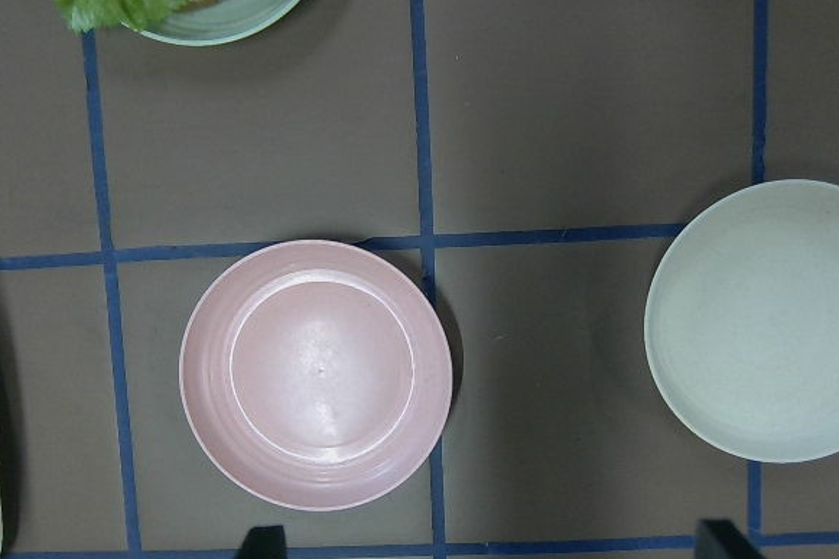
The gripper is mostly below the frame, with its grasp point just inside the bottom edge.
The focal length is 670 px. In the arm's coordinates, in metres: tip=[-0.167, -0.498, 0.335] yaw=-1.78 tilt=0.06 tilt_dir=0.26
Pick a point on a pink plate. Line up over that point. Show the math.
Pink plate: pixel (316, 367)
Going straight down, the gripper lands at: (467, 345)
Offset right in the picture ≈ -0.115 m
Offset up in the picture ≈ -0.015 m
Picture right, in the arm's axes = (cos(yaw), sin(yaw)) = (cos(-1.78), sin(-1.78)) = (-0.208, -0.978)
Picture up, in the arm's axes = (-sin(yaw), cos(yaw)) = (0.978, -0.208)
Move = offset right * picture right + offset up * picture up = -0.115 * (-0.208, -0.978) + (-0.015) * (0.978, -0.208) = (0.009, 0.116) m
New position = tip + move = (-0.167, -0.498) + (0.009, 0.116) = (-0.158, -0.382) m
Length of the move = sqrt(0.009^2 + 0.116^2) = 0.116 m
Lined up to begin with (within 0.02 m)? 0.116 >= 0.02, so no
